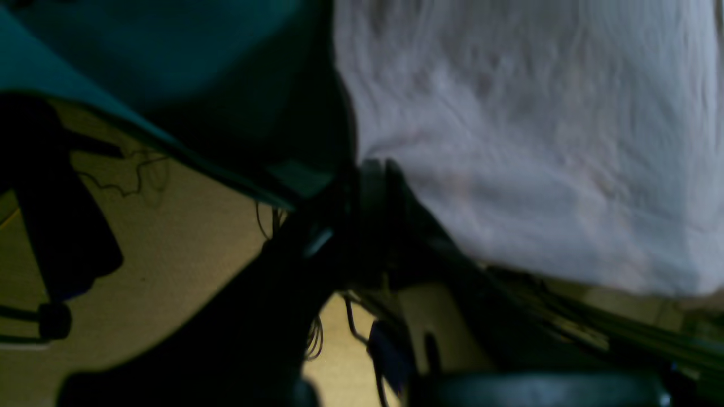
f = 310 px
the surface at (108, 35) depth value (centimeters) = 11.9
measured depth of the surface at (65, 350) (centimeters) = 72.4
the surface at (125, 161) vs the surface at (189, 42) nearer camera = surface at (189, 42)
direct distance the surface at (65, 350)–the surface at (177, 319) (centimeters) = 24.7
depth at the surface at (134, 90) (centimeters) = 12.4
